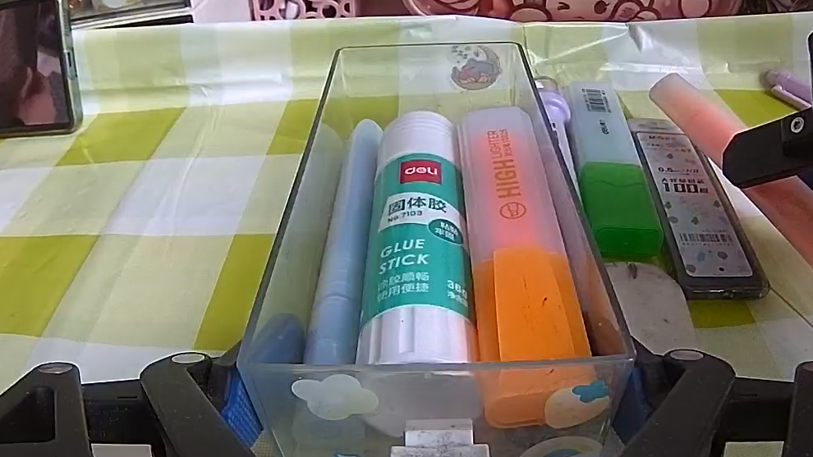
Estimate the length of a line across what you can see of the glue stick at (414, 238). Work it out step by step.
Physical span ≈ 2.5 cm
Edges: (369, 238), (466, 238)
Span in pixels = 466 − 369 = 97 px
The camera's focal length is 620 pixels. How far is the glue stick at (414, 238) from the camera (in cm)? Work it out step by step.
Depth = focal length × physical span / span in pixels = 620 × 2.5 / 97 = 16.0 cm
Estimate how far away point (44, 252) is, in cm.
19.4
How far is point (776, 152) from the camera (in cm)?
15.9
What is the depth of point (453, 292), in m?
0.137
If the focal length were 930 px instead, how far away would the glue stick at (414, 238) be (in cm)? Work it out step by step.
Depth = focal length × physical span / span in pixels = 930 × 2.5 / 97 = 24.0 cm
